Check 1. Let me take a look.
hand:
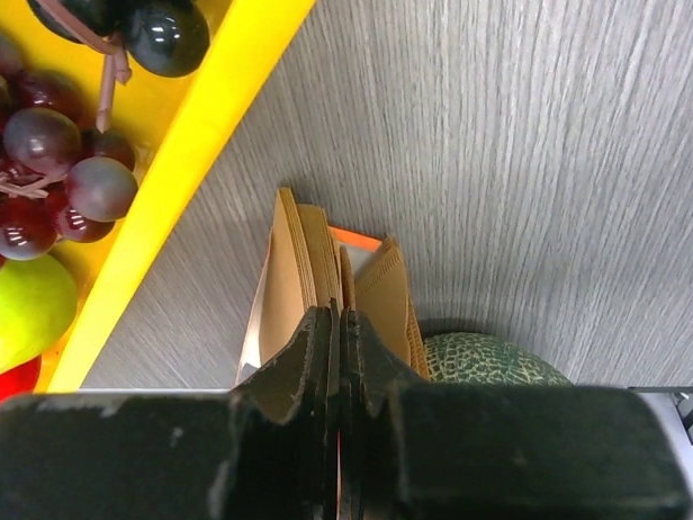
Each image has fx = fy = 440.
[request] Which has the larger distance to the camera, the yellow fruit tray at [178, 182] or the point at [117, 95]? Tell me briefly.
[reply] The point at [117, 95] is more distant.
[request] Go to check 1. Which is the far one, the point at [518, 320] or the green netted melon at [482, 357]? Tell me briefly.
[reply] It's the point at [518, 320].
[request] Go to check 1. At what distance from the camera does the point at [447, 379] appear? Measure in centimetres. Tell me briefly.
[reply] About 19.0 cm from the camera.
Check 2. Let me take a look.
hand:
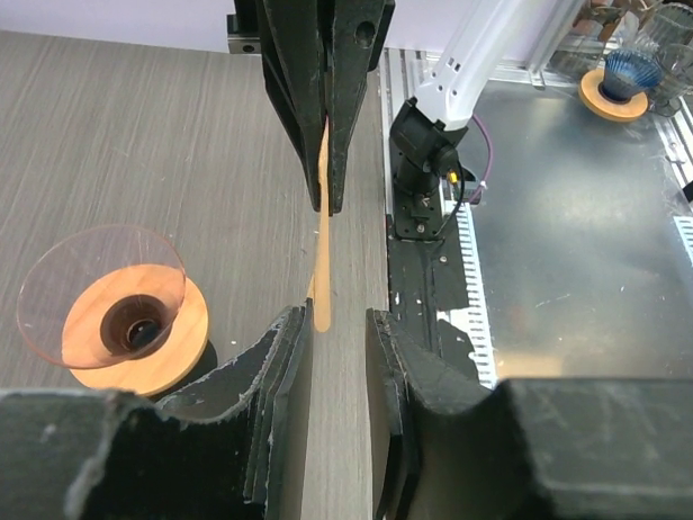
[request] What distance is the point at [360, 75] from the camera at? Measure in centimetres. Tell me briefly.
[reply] Roughly 18.3 cm.
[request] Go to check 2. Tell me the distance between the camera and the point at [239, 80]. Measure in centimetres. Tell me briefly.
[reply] Its depth is about 73.7 cm.
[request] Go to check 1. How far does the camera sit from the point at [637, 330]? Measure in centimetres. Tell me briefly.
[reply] 23.3 cm, roughly.
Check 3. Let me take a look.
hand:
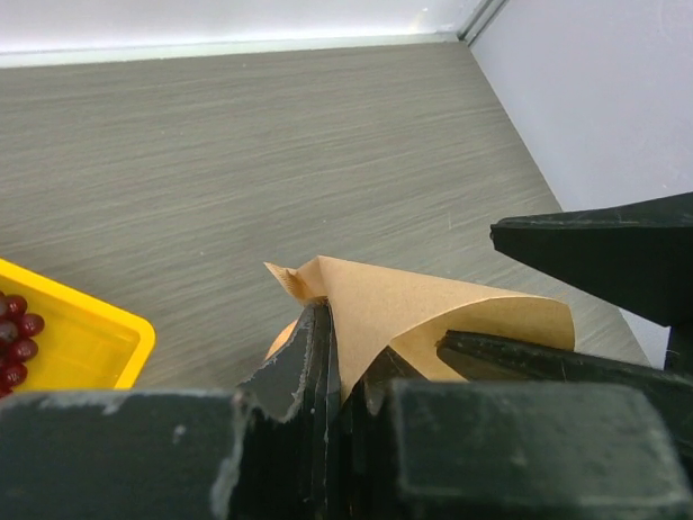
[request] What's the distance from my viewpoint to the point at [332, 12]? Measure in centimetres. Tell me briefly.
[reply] I'd say 64.9 cm.
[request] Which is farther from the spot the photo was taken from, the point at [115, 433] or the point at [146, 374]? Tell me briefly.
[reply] the point at [146, 374]
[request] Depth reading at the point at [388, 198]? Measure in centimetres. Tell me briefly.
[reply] The camera is 60.5 cm from the point at [388, 198].
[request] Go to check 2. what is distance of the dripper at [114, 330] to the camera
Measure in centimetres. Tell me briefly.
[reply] I'd estimate 38.0 cm.
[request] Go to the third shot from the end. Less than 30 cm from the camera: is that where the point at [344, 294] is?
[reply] Yes
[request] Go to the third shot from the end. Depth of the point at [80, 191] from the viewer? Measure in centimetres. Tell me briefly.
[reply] That's 13.4 cm.
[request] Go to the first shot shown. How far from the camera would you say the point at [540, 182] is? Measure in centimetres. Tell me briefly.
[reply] I'd estimate 17.2 cm.
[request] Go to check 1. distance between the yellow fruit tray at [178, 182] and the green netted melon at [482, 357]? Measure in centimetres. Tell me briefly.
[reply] Roughly 14.9 cm.
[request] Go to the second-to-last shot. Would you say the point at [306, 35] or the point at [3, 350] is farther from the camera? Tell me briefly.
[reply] The point at [3, 350] is the farther one.
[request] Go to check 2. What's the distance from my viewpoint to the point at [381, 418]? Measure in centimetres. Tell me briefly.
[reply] That's 9.0 cm.
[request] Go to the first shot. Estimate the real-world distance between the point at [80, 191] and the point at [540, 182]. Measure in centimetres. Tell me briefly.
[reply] roughly 16.2 cm
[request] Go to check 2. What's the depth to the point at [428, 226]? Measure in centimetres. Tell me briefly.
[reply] The camera is 62.6 cm from the point at [428, 226].
